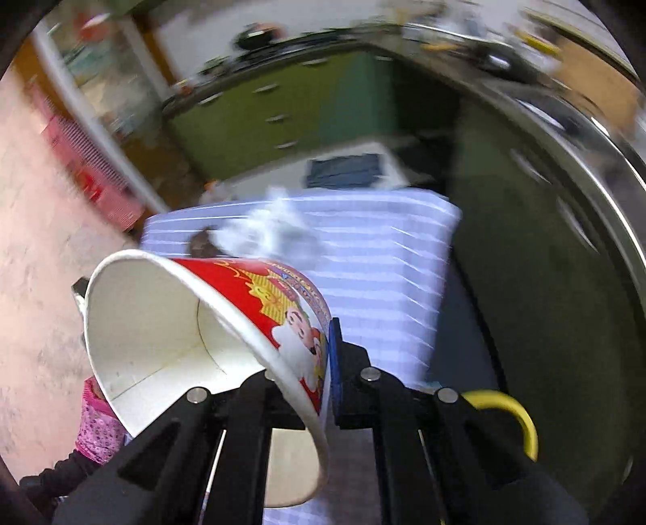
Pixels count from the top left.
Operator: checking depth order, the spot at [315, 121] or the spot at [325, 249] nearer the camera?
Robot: the spot at [325, 249]
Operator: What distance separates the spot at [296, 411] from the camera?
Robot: around 61 millimetres
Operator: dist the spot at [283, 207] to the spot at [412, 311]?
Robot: around 254 millimetres
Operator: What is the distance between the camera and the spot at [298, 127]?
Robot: around 1398 millimetres
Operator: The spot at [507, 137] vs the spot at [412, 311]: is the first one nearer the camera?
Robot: no
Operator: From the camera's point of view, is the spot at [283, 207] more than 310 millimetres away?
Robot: yes
